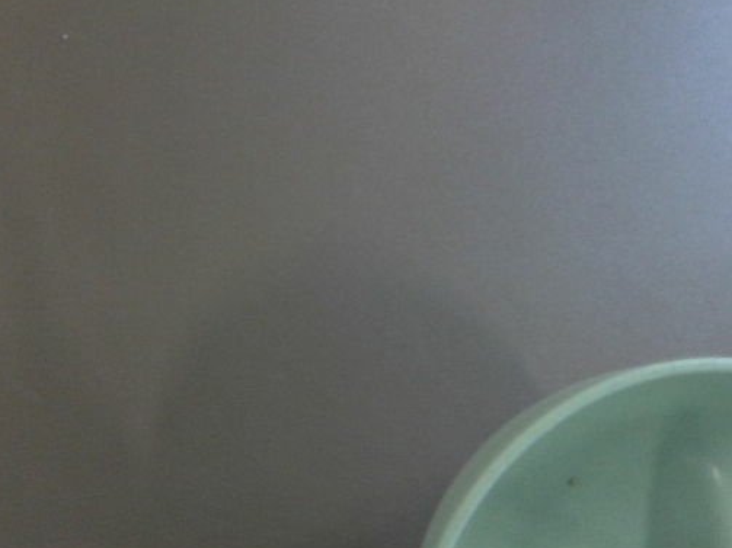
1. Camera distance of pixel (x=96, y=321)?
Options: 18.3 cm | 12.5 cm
18.3 cm
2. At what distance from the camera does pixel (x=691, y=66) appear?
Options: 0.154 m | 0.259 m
0.259 m
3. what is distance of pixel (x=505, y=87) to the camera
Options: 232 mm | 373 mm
232 mm
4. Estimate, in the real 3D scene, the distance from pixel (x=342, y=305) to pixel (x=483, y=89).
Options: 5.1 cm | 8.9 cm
8.9 cm
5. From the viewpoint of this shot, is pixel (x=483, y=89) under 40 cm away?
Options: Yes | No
Yes
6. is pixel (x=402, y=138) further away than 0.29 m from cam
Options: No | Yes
No
